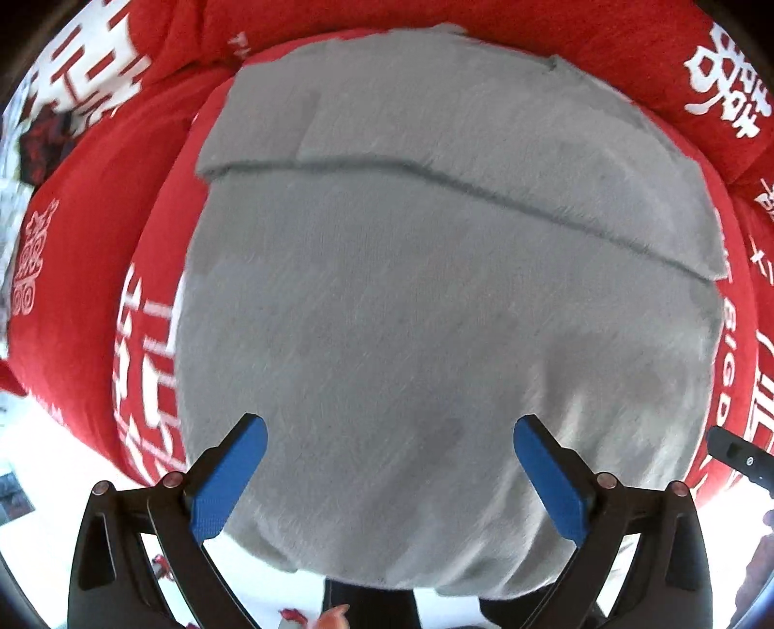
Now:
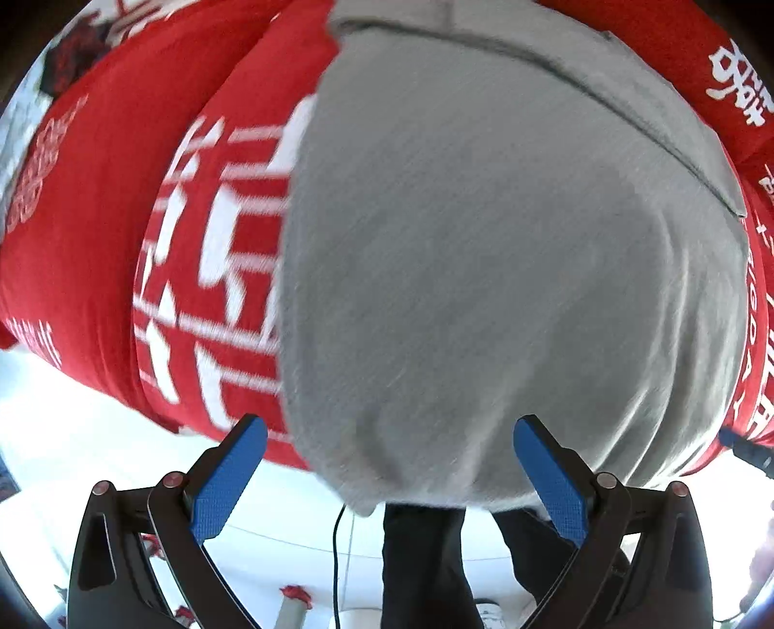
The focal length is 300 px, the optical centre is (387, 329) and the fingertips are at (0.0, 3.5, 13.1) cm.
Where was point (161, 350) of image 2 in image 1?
[137, 454]
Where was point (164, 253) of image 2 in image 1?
[125, 392]
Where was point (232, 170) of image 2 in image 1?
[148, 342]
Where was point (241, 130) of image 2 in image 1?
[150, 302]
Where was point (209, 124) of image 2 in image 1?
[134, 282]
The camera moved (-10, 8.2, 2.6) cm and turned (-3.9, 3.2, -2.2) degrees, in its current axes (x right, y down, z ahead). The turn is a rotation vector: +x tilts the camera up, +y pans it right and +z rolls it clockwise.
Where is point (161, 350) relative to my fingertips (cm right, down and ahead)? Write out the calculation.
Same point in image 1: (137, 454)
Lens distortion: too large to triangulate
Estimated depth ≈ 15.7 cm
Right of the camera ≈ -15.0 cm
Down from the camera ≈ 1.4 cm
Offset = (right, down, depth) - fingertips = (-15.0, 1.4, 15.7) - (0.0, 3.5, 13.1) = (-15.0, -2.1, 2.6) cm
Between the fingers? no
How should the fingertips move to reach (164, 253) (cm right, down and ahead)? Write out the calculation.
Same point in image 1: (125, 392)
Lens distortion: too large to triangulate
Estimated depth ≈ 14.5 cm
Right of the camera ≈ -14.0 cm
Down from the camera ≈ -4.8 cm
Offset = (right, down, depth) - fingertips = (-14.0, -4.8, 14.5) - (0.0, 3.5, 13.1) = (-14.0, -8.3, 1.4) cm
Between the fingers? no
